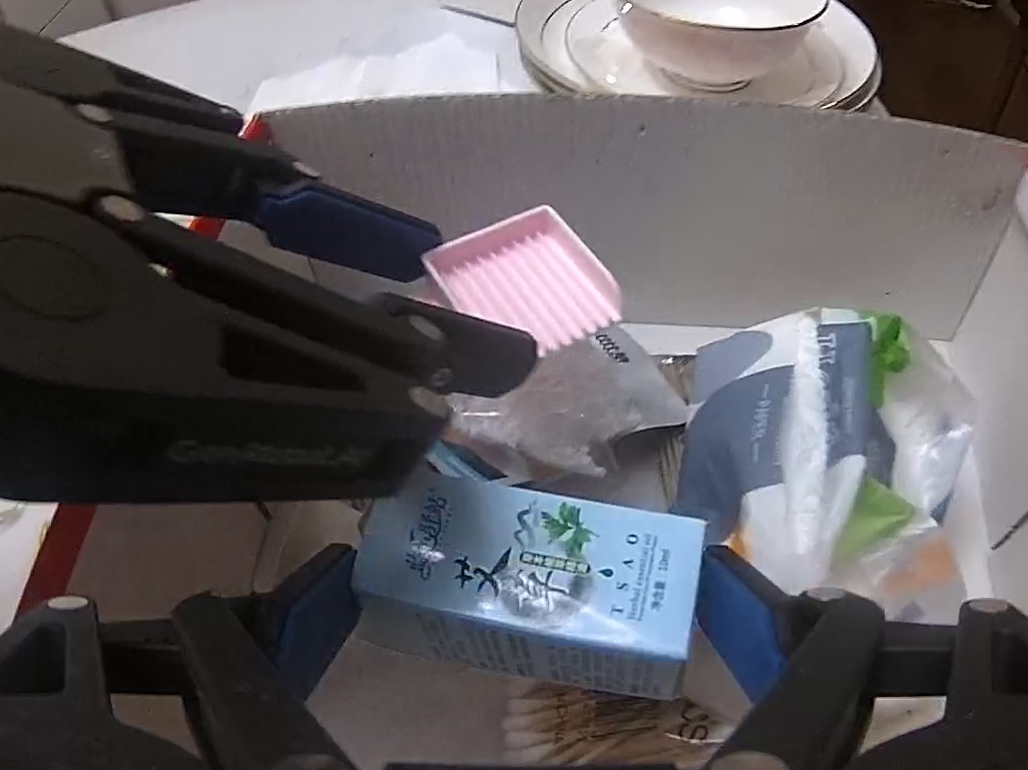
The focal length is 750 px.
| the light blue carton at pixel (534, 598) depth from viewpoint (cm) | 12.7 |
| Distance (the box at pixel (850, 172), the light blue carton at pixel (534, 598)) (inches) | 7.3 |
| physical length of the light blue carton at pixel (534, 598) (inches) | 2.4 |
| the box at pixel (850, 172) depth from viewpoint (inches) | 9.1 |
